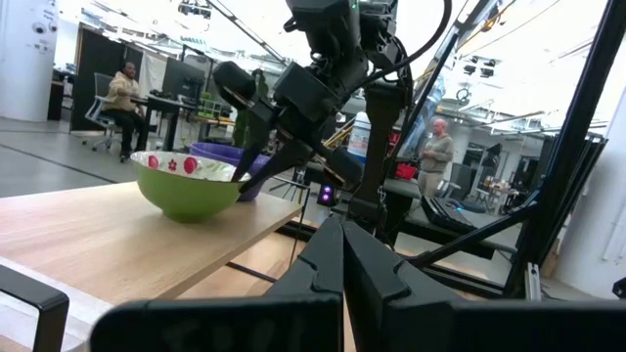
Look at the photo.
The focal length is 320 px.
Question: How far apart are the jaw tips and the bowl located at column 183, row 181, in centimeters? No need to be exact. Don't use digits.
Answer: twenty-three centimetres

